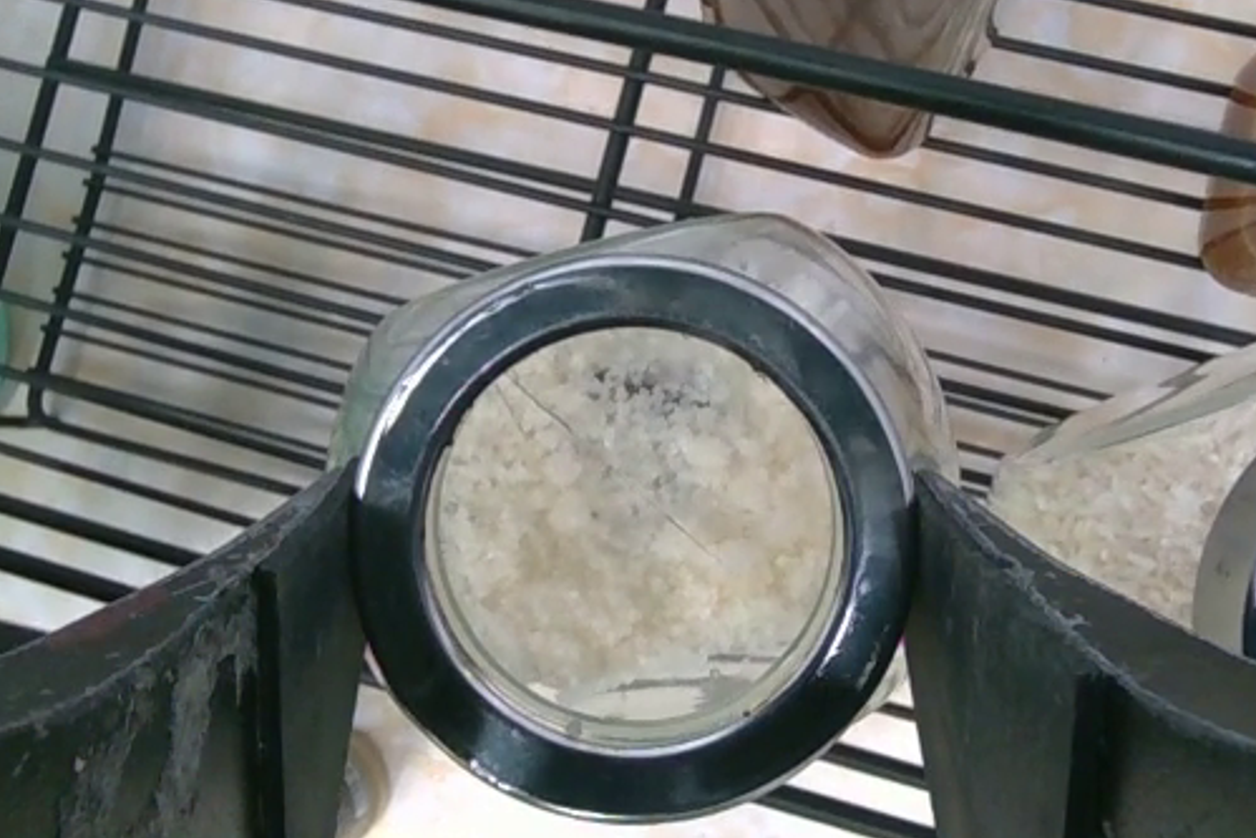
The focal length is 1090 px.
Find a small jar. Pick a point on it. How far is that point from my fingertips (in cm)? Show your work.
Where the fingertips would meet: pixel (641, 488), depth ≈ 14.9 cm
Small jar: pixel (643, 429), depth ≈ 13.2 cm
Forward = object depth - fingertip depth = 13.2 - 14.9 = -1.7 cm
Right of the fingertips ≈ 0.1 cm
Down from the fingertips ≈ -0.9 cm
Distance = sqrt(forward^2 + right^2 + down^2) = sqrt((-1.7)^2 + 0.1^2 + (-0.9)^2) = 1.9 cm
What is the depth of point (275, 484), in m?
0.39
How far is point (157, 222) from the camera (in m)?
0.40
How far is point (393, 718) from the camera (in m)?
0.38
